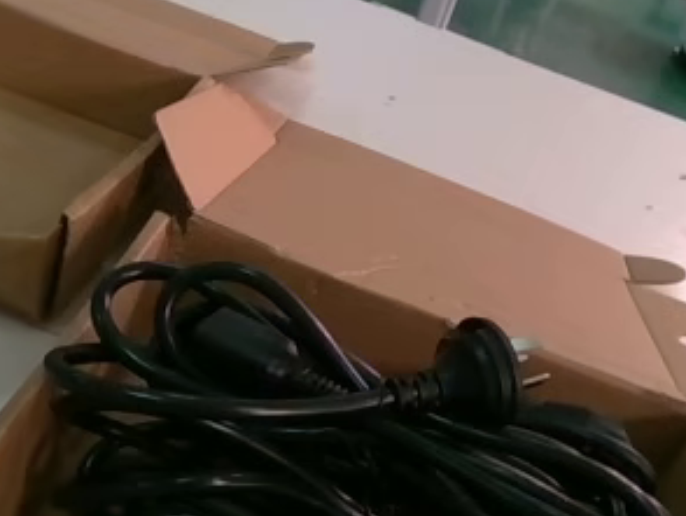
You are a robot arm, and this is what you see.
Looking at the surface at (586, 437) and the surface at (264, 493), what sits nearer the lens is the surface at (264, 493).
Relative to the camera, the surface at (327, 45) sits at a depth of 0.73 m.
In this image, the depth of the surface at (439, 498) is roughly 0.30 m.
